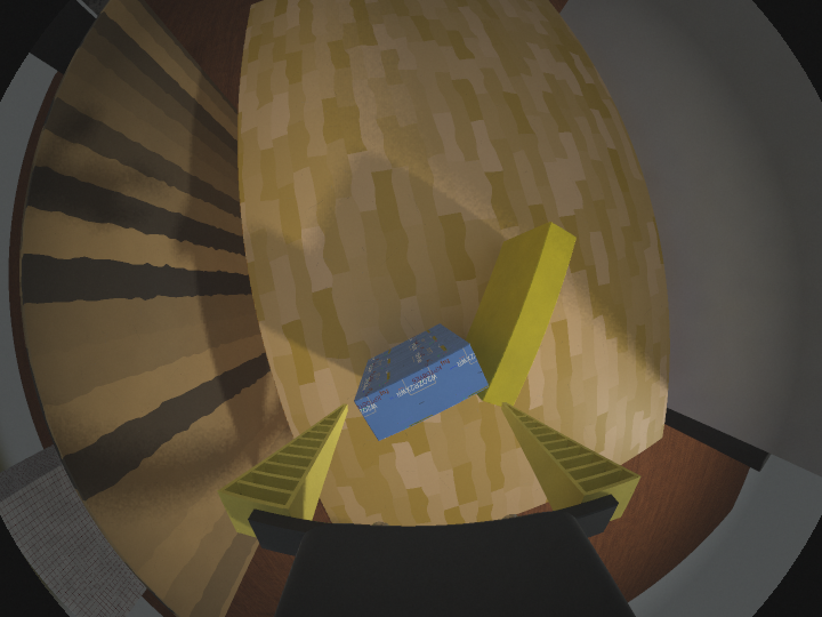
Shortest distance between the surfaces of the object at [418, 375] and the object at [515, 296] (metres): 0.008 m
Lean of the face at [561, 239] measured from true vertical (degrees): 90°
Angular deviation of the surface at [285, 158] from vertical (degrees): 90°
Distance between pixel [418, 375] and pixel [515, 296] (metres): 0.122 m
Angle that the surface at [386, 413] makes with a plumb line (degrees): 90°
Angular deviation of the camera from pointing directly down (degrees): 5°
